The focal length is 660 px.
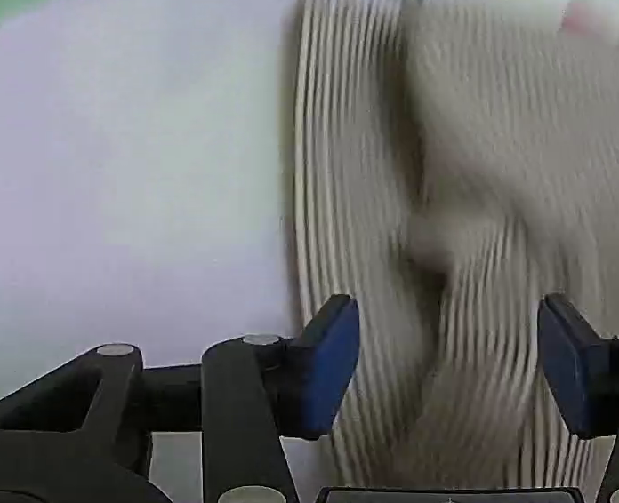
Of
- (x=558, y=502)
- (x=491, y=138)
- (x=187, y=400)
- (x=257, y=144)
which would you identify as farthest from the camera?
(x=257, y=144)

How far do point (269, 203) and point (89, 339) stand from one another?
0.273ft

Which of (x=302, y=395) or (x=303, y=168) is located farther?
(x=303, y=168)

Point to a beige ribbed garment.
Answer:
(516, 185)

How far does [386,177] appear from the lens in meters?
0.223

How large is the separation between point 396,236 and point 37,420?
14.3 cm

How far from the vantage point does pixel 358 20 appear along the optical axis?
0.838ft

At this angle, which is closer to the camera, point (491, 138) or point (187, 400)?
point (187, 400)

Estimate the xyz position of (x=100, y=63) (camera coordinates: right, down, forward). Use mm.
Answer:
(-89, -73, 252)

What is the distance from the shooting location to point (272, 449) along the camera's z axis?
77mm

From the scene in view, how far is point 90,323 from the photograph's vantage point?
216mm

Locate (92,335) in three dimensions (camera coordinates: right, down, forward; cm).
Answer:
(-7.5, 3.0, 21.5)

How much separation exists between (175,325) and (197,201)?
4.7cm

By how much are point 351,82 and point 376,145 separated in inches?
1.25

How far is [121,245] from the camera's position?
0.227 m

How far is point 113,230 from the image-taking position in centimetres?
22.8

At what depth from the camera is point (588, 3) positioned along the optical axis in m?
0.301

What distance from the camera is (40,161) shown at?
23.3 cm
